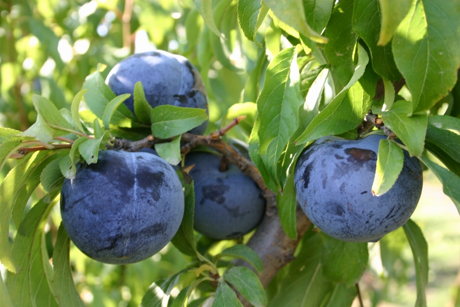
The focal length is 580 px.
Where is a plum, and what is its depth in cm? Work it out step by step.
Pixel: (351, 190)
Endpoints: (295, 169), (414, 209)
Span in pixels = sqrt((414 - 295)^2 + (209 - 169)^2) = 126 px
True span ≈ 5.7 cm
Depth = focal length * true span / span in pixels = 580 * 5.7 / 126 = 26.2 cm
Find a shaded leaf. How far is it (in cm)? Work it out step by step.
Pixel: (387, 166)
Endpoints: (379, 195), (393, 140)
Span in pixels = sqrt((393 - 379)^2 + (195 - 140)^2) = 57 px
True span ≈ 2.3 cm
Depth = focal length * true span / span in pixels = 580 * 2.3 / 57 = 23.4 cm
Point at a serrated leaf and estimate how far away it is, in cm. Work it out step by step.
Pixel: (279, 108)
Endpoints: (271, 176), (287, 48)
Span in pixels = sqrt((287 - 271)^2 + (176 - 48)^2) = 129 px
True span ≈ 6.1 cm
Depth = focal length * true span / span in pixels = 580 * 6.1 / 129 = 27.4 cm
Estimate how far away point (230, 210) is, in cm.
35.5
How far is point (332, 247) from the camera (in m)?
0.347
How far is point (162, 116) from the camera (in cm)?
30.5
